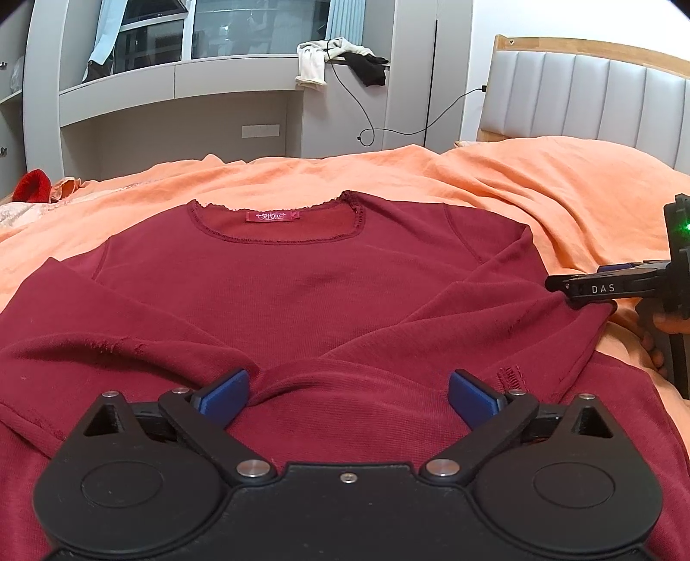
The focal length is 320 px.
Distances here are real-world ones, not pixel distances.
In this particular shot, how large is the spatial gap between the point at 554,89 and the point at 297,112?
1303mm

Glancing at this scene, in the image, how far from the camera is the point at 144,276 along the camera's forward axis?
0.679 feet

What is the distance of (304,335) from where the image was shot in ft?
0.582

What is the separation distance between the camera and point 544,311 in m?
0.203

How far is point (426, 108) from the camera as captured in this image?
162.7 centimetres

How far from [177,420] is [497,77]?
63.97 inches

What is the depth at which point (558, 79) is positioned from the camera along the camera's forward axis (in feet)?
2.726

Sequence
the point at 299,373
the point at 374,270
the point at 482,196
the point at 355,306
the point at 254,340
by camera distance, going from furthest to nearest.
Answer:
the point at 482,196, the point at 374,270, the point at 355,306, the point at 254,340, the point at 299,373

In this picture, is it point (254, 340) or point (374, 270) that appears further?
point (374, 270)

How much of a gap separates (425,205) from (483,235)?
75 mm

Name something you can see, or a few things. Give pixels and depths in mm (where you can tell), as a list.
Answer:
- grey padded headboard (604, 104)
- orange bedspread (539, 194): 397 mm

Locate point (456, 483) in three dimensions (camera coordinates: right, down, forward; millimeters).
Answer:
(22, 38, 57)

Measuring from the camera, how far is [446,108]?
164.7 cm

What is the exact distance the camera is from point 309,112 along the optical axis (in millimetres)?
1464

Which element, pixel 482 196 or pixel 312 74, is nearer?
pixel 482 196

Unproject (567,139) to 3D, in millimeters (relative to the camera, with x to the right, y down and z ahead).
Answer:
(435, -320, 481)

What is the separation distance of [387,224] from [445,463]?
29.3 cm

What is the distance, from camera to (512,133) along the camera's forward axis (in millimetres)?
1117
